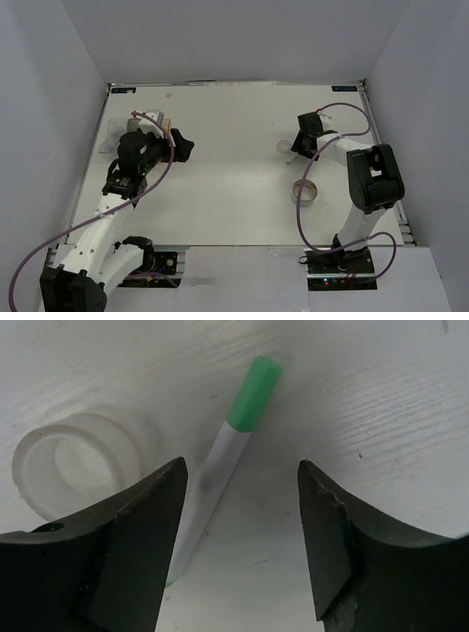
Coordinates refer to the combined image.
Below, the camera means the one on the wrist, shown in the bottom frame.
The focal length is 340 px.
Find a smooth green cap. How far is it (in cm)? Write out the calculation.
Pixel: (256, 392)
Endpoints: (237, 429), (271, 359)
Span in the image = sqrt((271 - 237)^2 + (429 - 359)^2) = 78 px
Actual span: about 3.2 cm
Distance = focal length * actual span / span in the image = 340 * 3.2 / 78 = 13.9 cm
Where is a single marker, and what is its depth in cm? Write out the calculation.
Pixel: (224, 451)
Endpoints: (203, 465), (230, 478)
Span in the image = sqrt((230 - 203)^2 + (478 - 465)^2) = 30 px
Actual span: about 1.4 cm
Distance = focal length * actual span / span in the image = 340 * 1.4 / 30 = 15.9 cm
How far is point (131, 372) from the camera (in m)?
0.147
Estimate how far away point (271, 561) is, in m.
0.167
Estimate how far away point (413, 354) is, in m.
0.134
